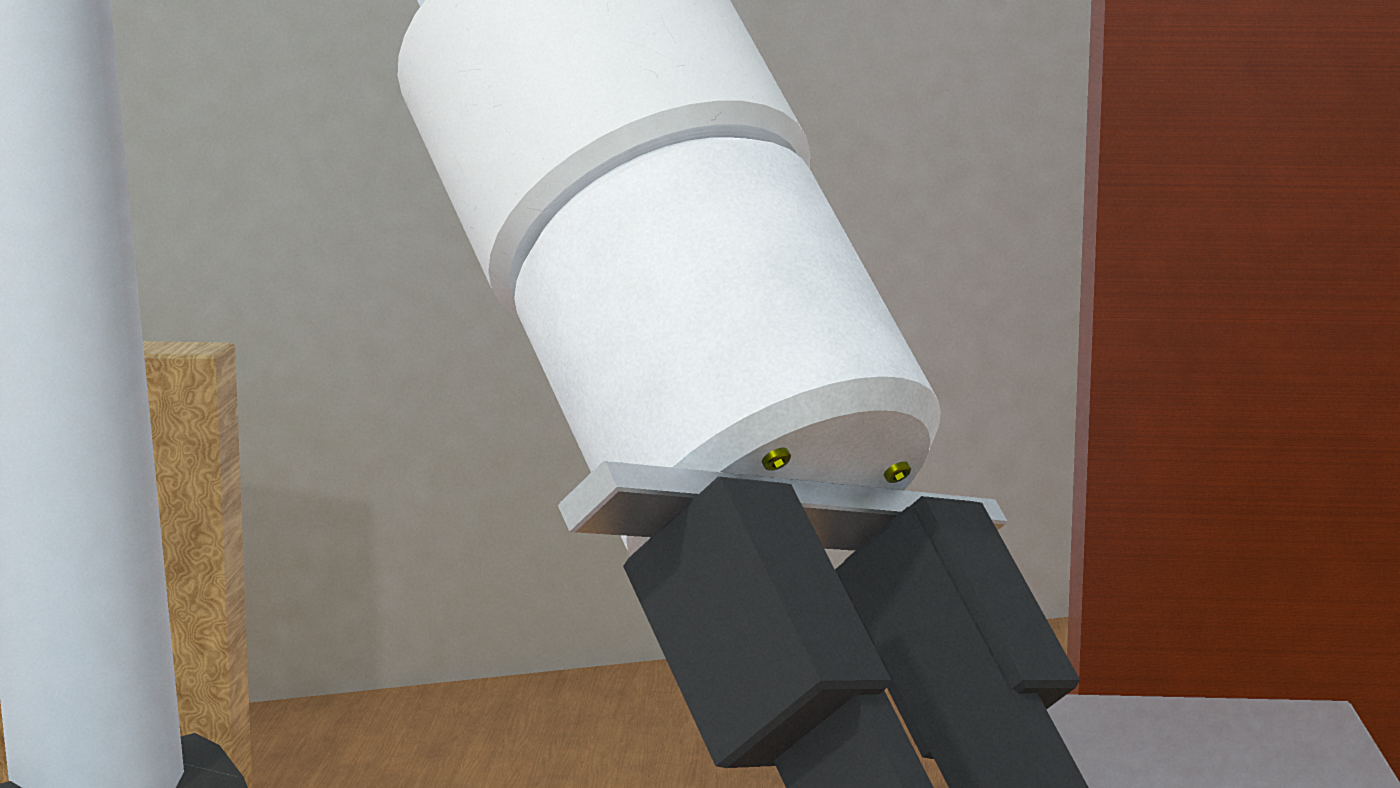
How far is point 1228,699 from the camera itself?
172.4cm

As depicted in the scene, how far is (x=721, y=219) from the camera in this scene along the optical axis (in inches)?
16.00

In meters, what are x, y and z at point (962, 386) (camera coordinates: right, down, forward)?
(0.389, -0.011, 3.462)

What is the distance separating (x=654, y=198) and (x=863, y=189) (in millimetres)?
2961

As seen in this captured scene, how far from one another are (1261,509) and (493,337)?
3.700 ft

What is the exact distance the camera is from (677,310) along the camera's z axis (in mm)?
399

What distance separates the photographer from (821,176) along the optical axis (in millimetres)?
3324

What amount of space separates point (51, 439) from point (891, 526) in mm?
254

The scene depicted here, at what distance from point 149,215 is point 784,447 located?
2.746 metres

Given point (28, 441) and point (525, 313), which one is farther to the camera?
point (28, 441)

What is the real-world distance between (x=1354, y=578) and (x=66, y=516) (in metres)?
2.183

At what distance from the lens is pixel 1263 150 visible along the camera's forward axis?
248.5 centimetres

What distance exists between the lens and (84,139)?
1.902 ft

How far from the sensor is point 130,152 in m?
3.007

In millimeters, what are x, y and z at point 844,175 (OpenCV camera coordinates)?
(206, -312, 3335)

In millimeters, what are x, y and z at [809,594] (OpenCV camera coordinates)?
(17, 32, 372)

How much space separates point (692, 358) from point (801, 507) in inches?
1.24

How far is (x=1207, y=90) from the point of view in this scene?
2476 mm

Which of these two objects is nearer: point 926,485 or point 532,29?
point 532,29

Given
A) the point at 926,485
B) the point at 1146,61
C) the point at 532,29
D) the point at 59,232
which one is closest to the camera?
the point at 532,29

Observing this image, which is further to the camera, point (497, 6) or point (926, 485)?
point (926, 485)

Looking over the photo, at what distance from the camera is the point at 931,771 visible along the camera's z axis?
295.8cm

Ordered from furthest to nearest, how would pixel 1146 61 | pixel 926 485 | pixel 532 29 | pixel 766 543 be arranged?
pixel 926 485
pixel 1146 61
pixel 532 29
pixel 766 543
